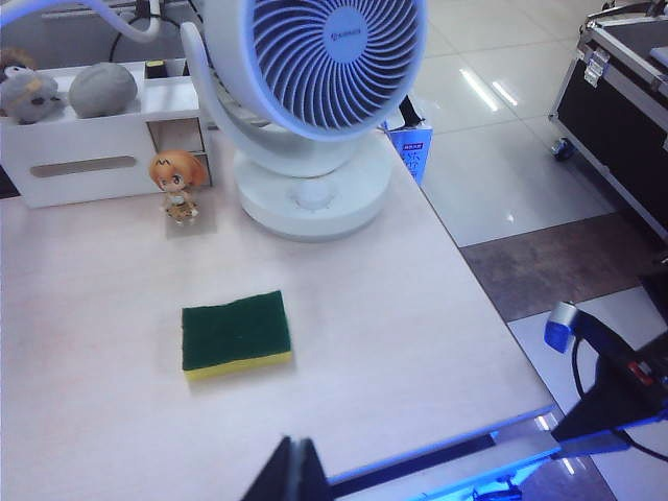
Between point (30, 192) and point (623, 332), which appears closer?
point (30, 192)

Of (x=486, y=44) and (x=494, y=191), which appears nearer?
(x=494, y=191)

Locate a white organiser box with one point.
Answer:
(94, 158)

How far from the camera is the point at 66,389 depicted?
0.455 meters

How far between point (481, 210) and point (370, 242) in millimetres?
1247

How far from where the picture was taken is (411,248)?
1.930 feet

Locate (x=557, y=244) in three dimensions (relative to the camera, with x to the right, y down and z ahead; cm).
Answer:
(73.8, -2.4, 163.6)

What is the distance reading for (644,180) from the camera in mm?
1549

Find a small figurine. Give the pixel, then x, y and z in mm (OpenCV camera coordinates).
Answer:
(175, 185), at (-192, -77, 546)

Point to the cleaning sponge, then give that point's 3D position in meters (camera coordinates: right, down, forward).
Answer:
[235,334], at (-0.106, 0.081, 0.466)

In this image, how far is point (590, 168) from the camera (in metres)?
1.906

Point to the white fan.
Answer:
[313, 74]

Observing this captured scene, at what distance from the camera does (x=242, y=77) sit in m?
0.415

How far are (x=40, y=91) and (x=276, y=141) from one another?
25.6 cm

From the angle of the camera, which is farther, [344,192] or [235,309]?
[344,192]

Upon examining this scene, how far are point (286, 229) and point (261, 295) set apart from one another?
10.5 cm

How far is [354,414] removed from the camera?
1.474 ft

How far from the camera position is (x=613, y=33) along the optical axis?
154.6 centimetres

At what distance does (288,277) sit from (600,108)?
153.9cm

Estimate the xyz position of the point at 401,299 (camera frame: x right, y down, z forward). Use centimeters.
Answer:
(6.6, 5.4, 53.8)

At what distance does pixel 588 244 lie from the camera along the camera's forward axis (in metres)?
1.639
